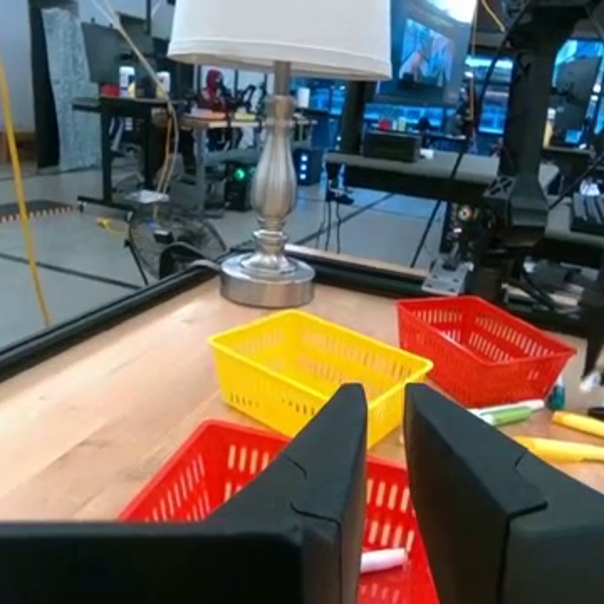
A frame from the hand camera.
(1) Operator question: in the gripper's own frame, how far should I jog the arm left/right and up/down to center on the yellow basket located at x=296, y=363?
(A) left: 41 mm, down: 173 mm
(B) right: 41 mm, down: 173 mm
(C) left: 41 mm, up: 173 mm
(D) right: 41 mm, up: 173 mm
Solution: A
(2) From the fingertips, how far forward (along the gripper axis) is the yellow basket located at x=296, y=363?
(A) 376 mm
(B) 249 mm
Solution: A
